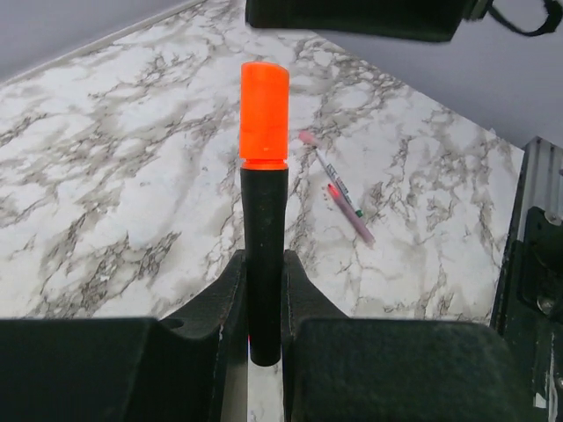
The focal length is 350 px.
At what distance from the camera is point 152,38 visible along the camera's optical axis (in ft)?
1.968

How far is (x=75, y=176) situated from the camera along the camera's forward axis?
413 mm

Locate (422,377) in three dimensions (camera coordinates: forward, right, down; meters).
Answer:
(0.033, 0.013, 0.016)

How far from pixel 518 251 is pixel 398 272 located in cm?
21.9

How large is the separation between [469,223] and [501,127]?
1.067 ft

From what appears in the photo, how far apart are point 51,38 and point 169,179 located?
0.304m

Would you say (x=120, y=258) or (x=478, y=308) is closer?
(x=120, y=258)

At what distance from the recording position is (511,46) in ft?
2.025

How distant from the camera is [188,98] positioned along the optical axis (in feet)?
1.753

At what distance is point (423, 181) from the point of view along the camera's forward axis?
0.553m

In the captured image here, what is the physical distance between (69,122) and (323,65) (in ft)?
1.498

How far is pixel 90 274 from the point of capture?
35.3 cm

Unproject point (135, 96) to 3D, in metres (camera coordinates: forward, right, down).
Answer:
(0.510, -0.221, -0.178)

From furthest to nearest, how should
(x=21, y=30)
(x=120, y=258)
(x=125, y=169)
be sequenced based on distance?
(x=21, y=30)
(x=125, y=169)
(x=120, y=258)

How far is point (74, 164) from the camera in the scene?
421 millimetres

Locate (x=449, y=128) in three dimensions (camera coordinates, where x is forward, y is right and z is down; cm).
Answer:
(65.6, 31.7, -16.6)

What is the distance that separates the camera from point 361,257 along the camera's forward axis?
1.458ft

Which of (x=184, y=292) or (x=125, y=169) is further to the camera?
(x=125, y=169)

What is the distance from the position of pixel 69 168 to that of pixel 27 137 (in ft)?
0.240

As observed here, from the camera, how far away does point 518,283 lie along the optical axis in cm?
47.7

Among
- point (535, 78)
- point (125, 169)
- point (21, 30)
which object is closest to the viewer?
point (125, 169)

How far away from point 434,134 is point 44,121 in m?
0.619

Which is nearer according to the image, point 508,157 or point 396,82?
point 508,157
